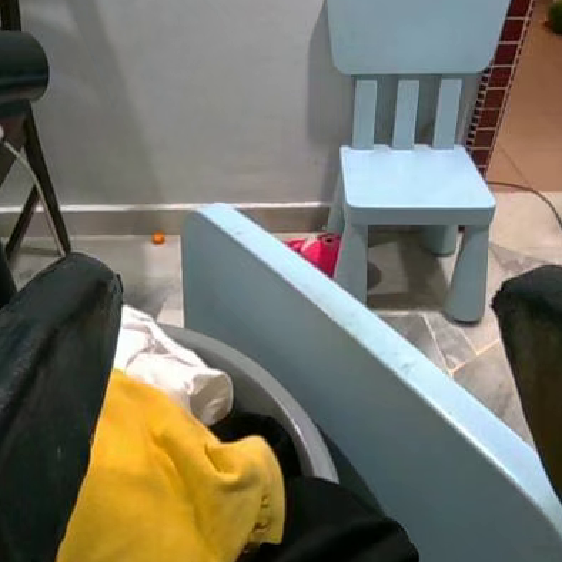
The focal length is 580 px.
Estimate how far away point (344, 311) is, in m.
0.387
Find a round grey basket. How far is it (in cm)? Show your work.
Location: (281, 414)
Edges: (240, 411), (273, 378)
Span in the image = sqrt((273 - 240)^2 + (411 - 378)^2) = 47 px
Real span ≈ 3.4 cm
Distance from the camera = focal length * real span / span in the image = 580 * 3.4 / 47 = 42.0 cm
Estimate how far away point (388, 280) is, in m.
1.399
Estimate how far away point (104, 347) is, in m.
0.093
